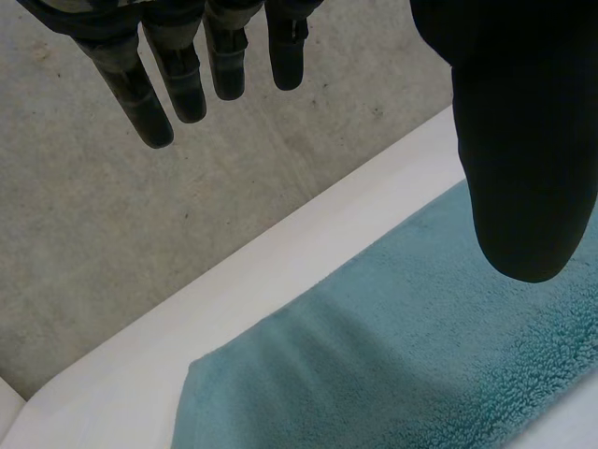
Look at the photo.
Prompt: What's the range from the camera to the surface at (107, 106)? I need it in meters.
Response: 0.566 meters

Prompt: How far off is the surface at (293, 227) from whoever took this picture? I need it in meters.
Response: 0.621 meters

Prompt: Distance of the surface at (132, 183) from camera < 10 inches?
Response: No

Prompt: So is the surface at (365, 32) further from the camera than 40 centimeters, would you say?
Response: Yes

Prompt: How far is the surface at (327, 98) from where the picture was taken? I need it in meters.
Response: 0.696 meters

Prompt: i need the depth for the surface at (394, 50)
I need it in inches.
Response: 29.0 inches

